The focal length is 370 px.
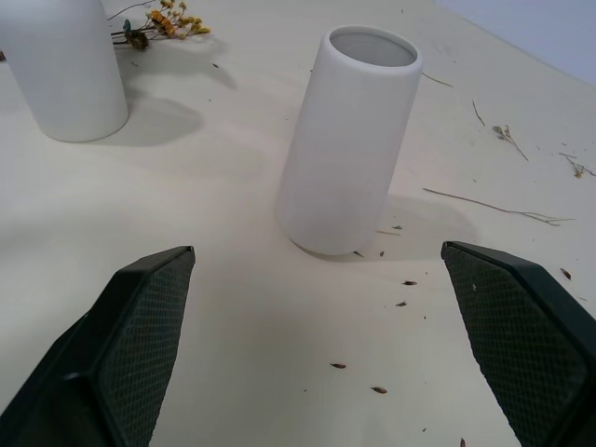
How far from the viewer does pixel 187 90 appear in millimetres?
381

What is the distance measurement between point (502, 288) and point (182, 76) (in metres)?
0.396

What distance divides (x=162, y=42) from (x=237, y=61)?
9.2 centimetres

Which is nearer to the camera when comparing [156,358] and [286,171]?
[156,358]

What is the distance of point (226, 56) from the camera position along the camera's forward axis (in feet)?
1.434

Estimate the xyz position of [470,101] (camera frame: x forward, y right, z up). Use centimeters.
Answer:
(47.6, 23.3, 15.8)

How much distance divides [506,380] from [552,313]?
0.063ft

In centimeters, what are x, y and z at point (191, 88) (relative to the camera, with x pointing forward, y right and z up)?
(38.5, -10.6, 14.1)

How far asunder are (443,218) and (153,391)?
0.951ft

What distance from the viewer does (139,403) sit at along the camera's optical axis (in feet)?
0.221

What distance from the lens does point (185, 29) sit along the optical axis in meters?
0.454

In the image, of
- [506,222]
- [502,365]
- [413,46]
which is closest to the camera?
[502,365]

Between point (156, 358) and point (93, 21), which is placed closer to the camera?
point (156, 358)

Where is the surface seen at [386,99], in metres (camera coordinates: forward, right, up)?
(0.192, 0.050, 0.065)

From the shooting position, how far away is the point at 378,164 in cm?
22.0

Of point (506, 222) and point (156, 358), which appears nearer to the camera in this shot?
point (156, 358)

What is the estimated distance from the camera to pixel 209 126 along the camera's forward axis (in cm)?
35.0

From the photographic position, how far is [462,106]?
1.517 feet

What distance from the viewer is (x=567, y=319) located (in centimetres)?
6.3

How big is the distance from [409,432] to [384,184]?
142 millimetres

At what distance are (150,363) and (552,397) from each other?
0.242 feet

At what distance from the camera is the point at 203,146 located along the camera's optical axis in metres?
0.332

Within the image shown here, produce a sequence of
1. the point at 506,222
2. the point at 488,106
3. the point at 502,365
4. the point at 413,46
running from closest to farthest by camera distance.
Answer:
1. the point at 502,365
2. the point at 413,46
3. the point at 506,222
4. the point at 488,106
